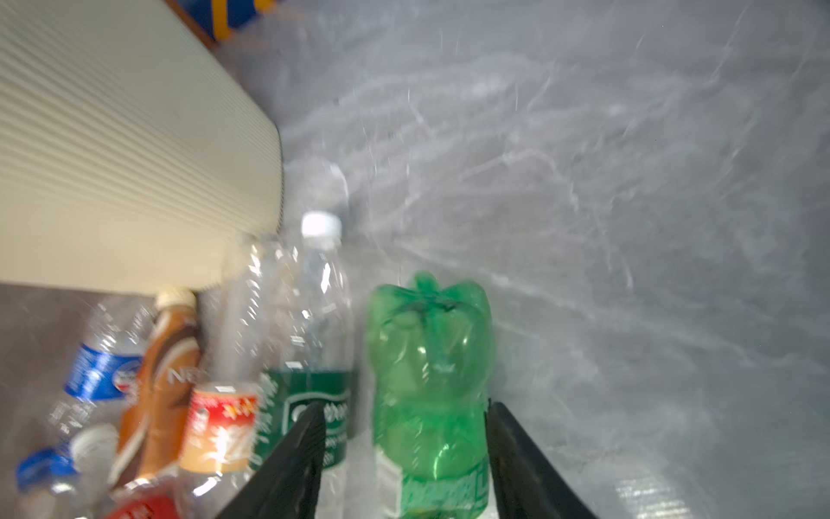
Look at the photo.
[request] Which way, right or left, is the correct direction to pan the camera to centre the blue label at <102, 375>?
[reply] left
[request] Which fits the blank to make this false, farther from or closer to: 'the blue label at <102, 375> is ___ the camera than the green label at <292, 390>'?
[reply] closer to
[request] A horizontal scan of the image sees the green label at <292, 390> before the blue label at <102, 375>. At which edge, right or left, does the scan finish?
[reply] left
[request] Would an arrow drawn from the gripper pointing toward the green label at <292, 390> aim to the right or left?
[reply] left
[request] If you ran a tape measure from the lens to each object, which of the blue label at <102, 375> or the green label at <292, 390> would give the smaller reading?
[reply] the green label
